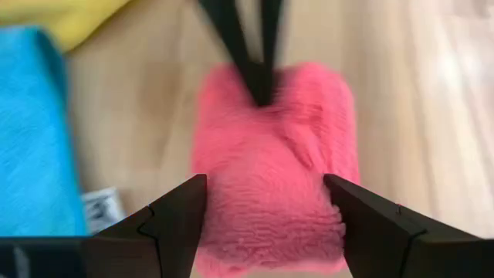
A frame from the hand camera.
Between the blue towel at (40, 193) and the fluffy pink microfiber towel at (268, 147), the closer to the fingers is the fluffy pink microfiber towel.
